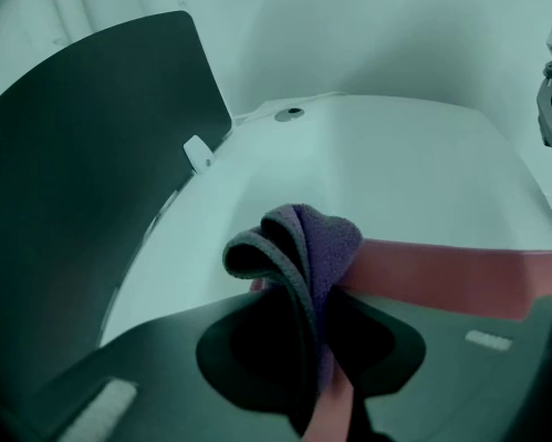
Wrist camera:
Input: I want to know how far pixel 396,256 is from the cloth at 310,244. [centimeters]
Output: Approximately 8.0 cm.
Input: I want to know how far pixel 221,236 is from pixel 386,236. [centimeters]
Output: Approximately 17.0 cm.
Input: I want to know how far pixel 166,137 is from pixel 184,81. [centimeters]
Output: Approximately 9.2 cm.
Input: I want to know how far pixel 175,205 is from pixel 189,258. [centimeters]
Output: Approximately 11.3 cm.
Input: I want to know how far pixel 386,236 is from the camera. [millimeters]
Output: Approximately 129 mm.
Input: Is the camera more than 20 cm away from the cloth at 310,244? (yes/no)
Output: No.
